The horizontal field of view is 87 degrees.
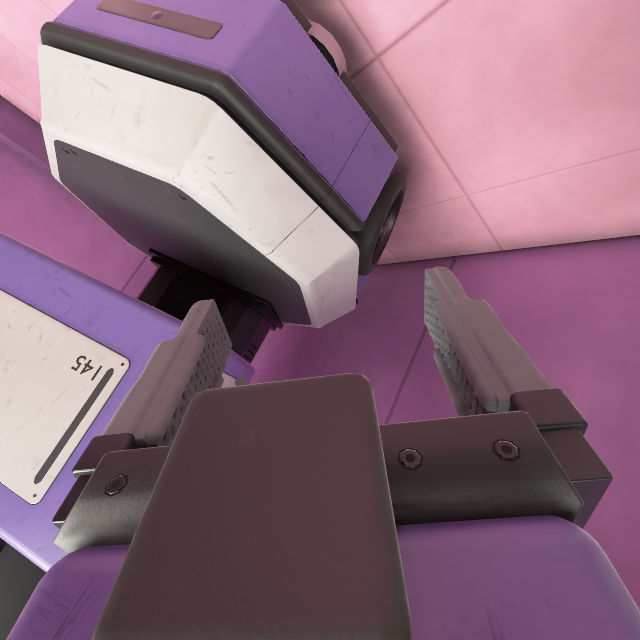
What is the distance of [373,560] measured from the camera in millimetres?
34

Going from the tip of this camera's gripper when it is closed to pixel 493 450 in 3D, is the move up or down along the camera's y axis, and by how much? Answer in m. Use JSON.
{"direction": "down", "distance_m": 0.029}

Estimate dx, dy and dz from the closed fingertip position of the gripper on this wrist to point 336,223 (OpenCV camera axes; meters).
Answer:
(0.018, -0.102, 0.215)

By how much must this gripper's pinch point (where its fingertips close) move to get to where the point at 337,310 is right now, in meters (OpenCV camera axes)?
(0.028, -0.010, 0.383)

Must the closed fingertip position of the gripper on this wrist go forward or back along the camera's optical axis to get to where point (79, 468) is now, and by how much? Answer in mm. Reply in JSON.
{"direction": "back", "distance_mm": 72}

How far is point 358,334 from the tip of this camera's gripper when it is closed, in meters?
0.56

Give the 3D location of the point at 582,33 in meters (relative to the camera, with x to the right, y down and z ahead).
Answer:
(0.223, -0.244, 0.287)

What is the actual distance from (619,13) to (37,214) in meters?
1.38

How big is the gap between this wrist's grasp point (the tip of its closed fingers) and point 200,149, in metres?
0.24

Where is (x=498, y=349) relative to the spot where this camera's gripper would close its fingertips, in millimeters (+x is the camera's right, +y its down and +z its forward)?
(51, 13, -61)

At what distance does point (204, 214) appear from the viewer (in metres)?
0.35

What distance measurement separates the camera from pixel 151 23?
1.047ft

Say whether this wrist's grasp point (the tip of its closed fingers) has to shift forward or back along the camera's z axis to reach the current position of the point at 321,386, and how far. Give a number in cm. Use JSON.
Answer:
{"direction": "back", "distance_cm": 10.4}

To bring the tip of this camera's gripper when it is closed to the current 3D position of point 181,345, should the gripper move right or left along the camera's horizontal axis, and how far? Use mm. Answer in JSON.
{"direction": "left", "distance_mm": 53}

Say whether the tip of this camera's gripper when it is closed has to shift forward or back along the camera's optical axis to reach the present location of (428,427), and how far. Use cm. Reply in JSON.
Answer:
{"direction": "back", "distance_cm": 8.8}

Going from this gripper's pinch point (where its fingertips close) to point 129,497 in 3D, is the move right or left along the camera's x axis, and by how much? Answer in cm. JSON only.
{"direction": "left", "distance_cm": 3.9}

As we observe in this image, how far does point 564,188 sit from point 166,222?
50.1 cm

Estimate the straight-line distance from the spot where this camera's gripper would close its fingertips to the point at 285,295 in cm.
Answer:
32.4

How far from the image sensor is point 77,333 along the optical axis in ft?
1.16

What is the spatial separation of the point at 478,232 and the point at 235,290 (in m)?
0.41
